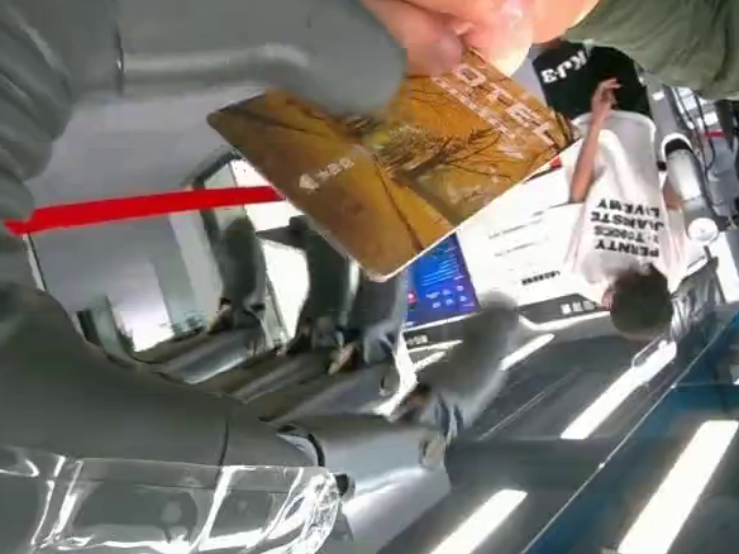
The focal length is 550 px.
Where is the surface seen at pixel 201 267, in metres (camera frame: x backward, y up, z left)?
(-3.736, 0.064, 1.119)

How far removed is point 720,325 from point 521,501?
2.535 m

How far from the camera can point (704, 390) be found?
338.1 centimetres

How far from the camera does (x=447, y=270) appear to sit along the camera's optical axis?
696.4 cm

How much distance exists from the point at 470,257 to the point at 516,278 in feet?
2.154

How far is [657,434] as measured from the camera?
325.4 centimetres

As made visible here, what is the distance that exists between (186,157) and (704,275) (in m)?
4.136

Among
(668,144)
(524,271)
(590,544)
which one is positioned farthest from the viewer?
(524,271)

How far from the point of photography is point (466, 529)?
2.998 metres

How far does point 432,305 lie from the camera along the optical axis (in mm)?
7053

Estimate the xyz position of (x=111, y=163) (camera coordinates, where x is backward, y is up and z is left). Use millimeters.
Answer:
(-2861, 581, 1314)

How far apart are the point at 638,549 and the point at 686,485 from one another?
55.1cm

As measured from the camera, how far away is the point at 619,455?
2.994 m

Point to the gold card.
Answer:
(392, 157)

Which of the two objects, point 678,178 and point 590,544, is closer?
point 678,178

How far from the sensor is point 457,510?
339.0 centimetres

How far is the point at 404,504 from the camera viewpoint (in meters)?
3.458

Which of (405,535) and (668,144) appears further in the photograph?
(405,535)
